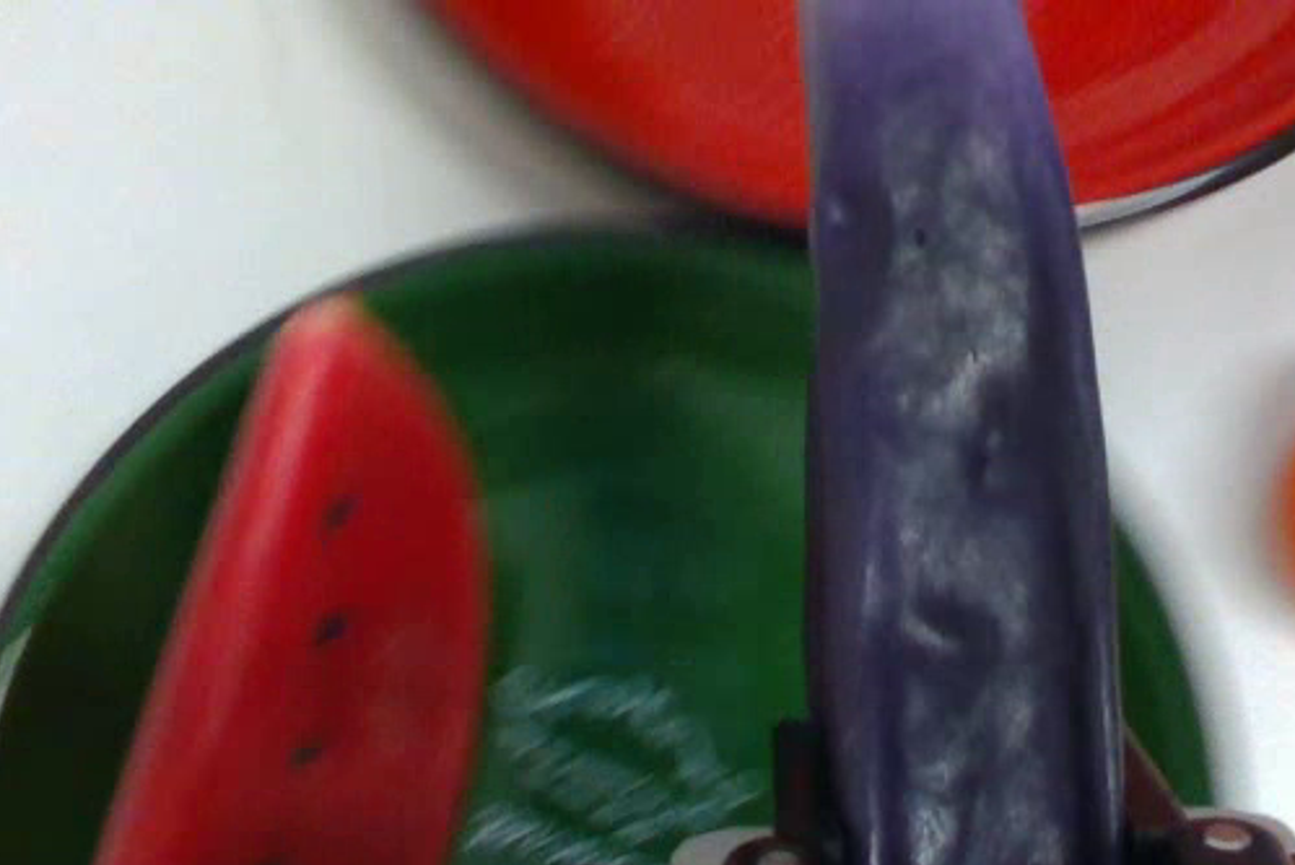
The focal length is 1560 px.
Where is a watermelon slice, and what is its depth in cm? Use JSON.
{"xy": [271, 858], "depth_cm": 23.6}
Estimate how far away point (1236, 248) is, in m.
0.313
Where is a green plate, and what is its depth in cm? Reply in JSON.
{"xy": [624, 370], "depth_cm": 28.7}
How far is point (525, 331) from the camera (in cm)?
28.4
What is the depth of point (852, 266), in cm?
17.0
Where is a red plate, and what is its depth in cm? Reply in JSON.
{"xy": [1171, 89], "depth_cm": 30.1}
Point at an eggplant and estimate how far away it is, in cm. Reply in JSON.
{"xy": [958, 577], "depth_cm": 16.1}
